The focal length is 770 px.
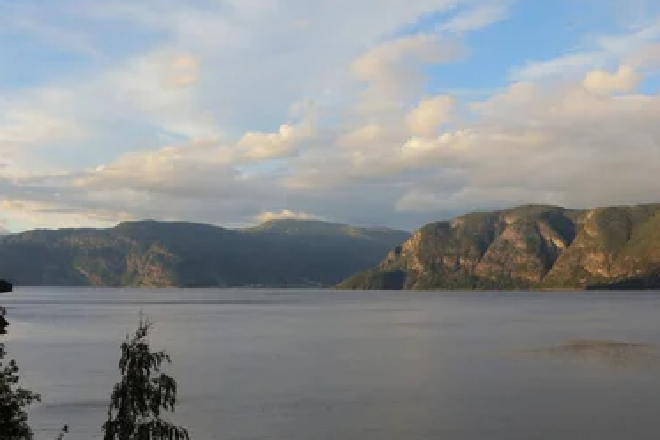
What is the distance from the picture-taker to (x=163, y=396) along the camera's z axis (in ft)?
141

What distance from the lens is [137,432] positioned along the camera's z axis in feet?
139

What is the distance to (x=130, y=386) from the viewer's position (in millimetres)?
43132

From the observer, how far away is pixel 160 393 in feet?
141

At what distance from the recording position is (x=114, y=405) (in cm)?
4447

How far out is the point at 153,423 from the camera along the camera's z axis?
137 feet

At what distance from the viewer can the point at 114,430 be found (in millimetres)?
43175
